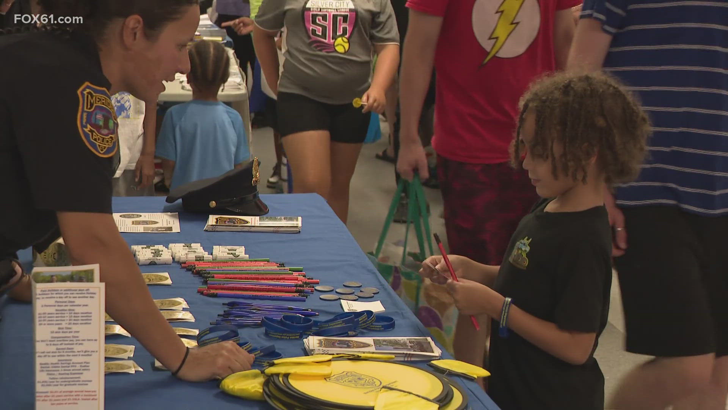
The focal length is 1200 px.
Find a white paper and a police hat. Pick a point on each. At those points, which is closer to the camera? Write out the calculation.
White paper: pixel (68, 338), depth ≈ 177.1 cm
Police hat: pixel (223, 193), depth ≈ 294.8 cm
Comparison: 177.1 < 294.8
Closer to the camera: white paper
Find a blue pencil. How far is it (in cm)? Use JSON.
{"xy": [253, 296], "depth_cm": 237.1}
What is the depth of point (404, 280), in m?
2.994
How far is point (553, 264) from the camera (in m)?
2.239
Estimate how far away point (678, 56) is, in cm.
239.4
